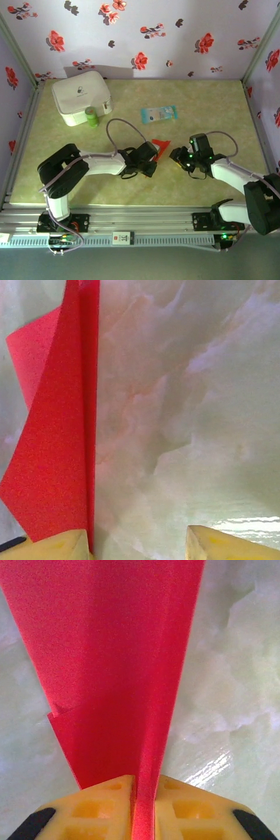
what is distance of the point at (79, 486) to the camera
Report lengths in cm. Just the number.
15.4

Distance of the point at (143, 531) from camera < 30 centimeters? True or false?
true

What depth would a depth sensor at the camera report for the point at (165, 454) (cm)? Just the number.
12.2

